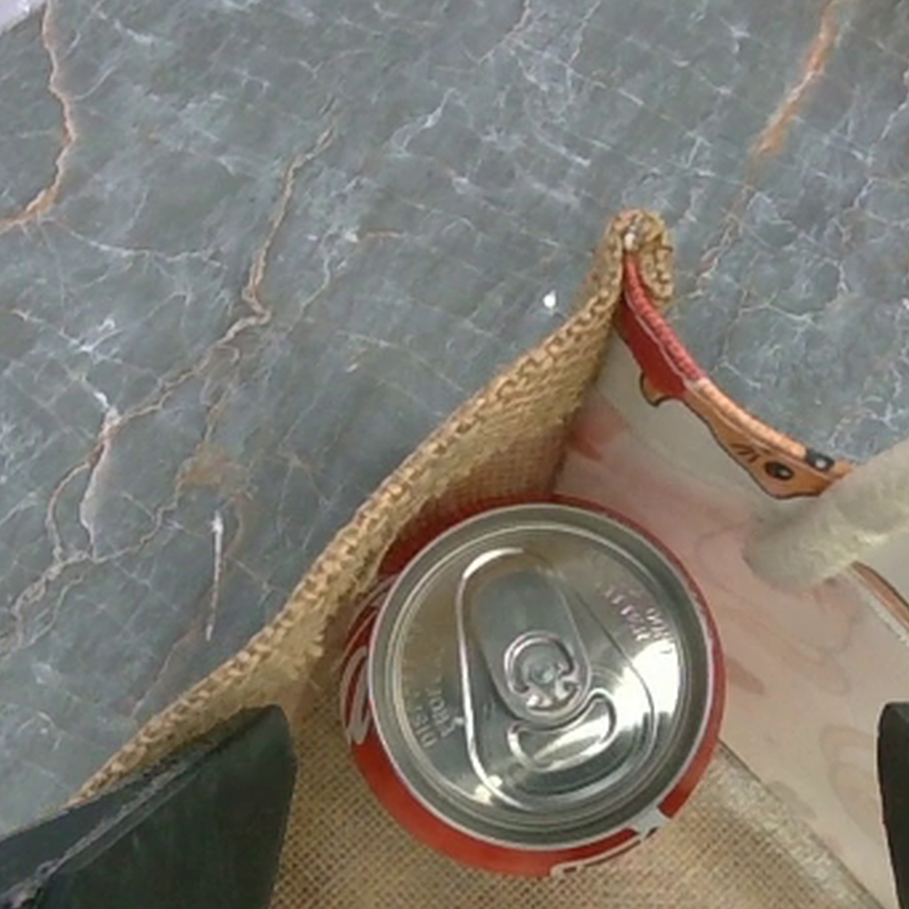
is the red aluminium drink can at x=530, y=660 thinner than 10 centimeters across
Format: JSON Answer: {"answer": true}
